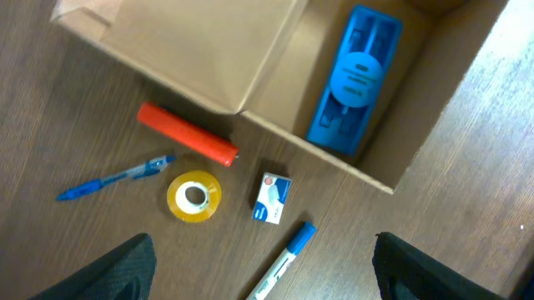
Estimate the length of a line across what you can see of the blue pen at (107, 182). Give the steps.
True size ≈ 14.1 cm
Endpoints: (57, 200), (174, 159)
Size in the image = √((174 − 57)² + (200 − 159)²) = 124 px
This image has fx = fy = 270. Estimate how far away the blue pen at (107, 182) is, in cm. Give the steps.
Distance from the camera = focal length × true size ÷ size in the image = 270 × 14.1 ÷ 124 = 30.7 cm
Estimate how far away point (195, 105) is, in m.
0.296
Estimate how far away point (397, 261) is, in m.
0.080
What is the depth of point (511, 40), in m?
0.289
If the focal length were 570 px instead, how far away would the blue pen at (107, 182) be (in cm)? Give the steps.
Distance from the camera = focal length × true size ÷ size in the image = 570 × 14.1 ÷ 124 = 64.8 cm
